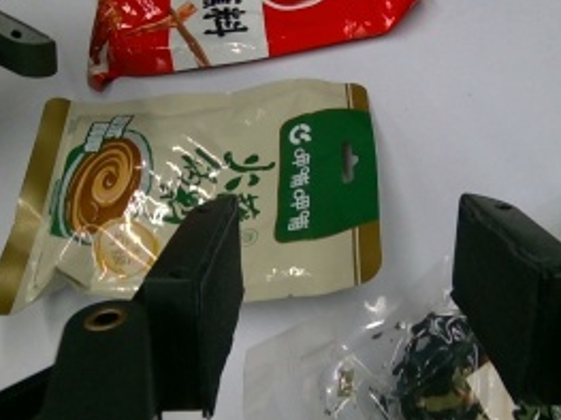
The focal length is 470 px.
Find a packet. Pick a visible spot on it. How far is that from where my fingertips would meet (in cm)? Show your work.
Where the fingertips would meet: pixel (347, 223), depth ≈ 11.2 cm
Packet: pixel (269, 143), depth ≈ 24.2 cm
Ahead = object depth − fingertip depth = 24.2 − 11.2 = 13.0 cm
Right of the fingertips ≈ -3.0 cm
Down from the fingertips ≈ -3.4 cm
Distance = √(ahead² + right² + down²) = √(13.0² + (-3.0)² + (-3.4)²) = 13.8 cm
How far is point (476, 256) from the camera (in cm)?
9.1
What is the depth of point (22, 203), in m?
0.228
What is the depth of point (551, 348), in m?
0.072
